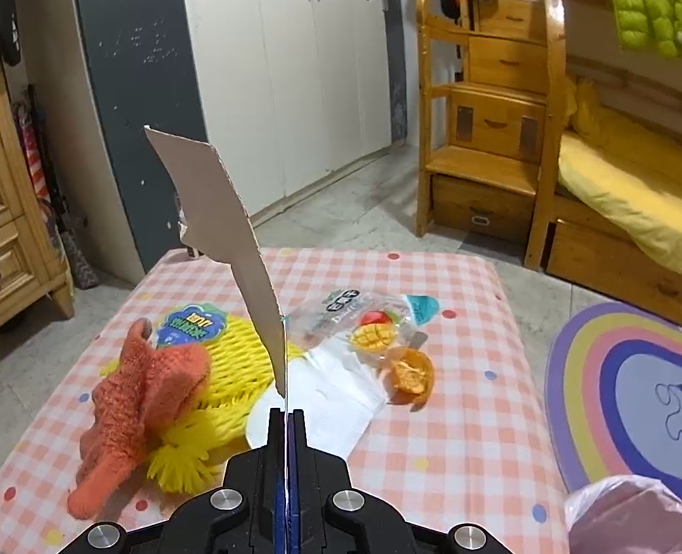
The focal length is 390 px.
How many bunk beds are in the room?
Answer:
One
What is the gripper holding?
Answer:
The gripper is holding a thin, flat, pale piece that looks like card, seen nearly edge-on.
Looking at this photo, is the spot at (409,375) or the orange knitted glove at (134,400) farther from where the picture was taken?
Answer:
spot at (409,375)
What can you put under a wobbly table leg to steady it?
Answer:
A folded piece of card
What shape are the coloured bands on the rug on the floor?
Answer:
The bands are curved like the arches of a rainbow.
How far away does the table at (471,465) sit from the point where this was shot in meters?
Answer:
0.245
